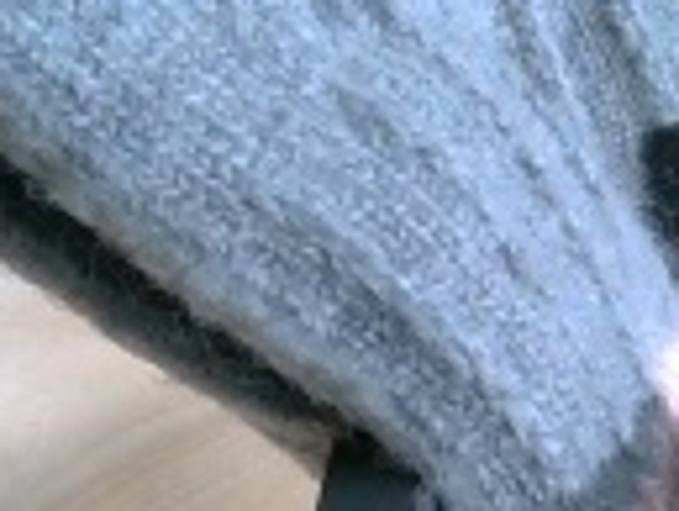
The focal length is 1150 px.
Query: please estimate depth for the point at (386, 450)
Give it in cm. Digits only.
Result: 8.9
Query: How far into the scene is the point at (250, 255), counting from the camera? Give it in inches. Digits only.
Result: 3.3
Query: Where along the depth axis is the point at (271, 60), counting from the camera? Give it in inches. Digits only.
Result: 3.5
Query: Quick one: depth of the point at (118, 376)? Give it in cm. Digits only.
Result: 27.0
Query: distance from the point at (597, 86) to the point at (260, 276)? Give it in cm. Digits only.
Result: 5.5
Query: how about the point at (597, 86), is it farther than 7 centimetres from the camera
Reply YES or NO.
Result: YES
